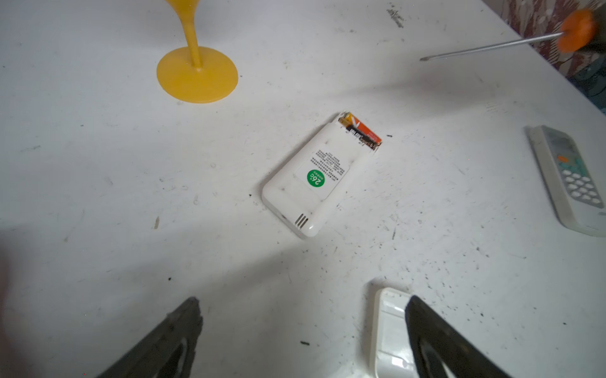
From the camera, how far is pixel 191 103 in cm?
19.9

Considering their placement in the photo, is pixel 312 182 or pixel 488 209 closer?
pixel 312 182

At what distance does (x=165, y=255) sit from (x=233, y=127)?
0.11m

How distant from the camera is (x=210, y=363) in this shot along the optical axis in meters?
0.13

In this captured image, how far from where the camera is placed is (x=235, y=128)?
7.78 inches

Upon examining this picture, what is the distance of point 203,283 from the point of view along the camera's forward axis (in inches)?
5.58

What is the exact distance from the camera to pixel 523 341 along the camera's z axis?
17.2 centimetres

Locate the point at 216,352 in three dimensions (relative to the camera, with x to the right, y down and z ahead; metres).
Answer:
(-0.052, 0.096, 0.129)

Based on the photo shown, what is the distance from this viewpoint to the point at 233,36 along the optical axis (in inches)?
9.80

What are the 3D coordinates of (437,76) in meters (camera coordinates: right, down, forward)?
(0.195, -0.145, 0.305)

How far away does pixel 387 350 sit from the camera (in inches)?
5.82

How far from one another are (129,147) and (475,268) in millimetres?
310

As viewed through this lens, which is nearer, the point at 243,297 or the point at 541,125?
the point at 243,297

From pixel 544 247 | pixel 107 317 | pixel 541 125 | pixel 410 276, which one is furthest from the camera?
pixel 541 125

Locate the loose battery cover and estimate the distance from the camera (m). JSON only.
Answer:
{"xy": [389, 326], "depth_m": 0.155}

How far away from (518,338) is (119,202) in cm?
32.4

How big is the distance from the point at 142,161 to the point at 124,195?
0.03 m

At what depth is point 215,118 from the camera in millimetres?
197
